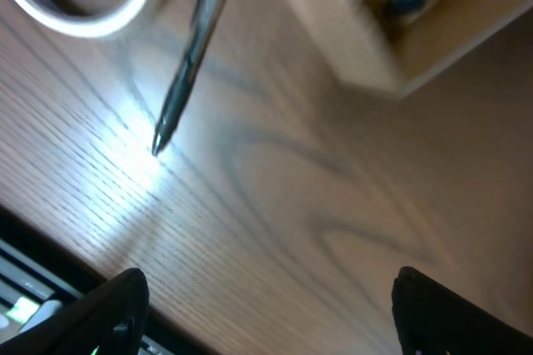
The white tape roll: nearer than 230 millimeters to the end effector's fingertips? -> Yes
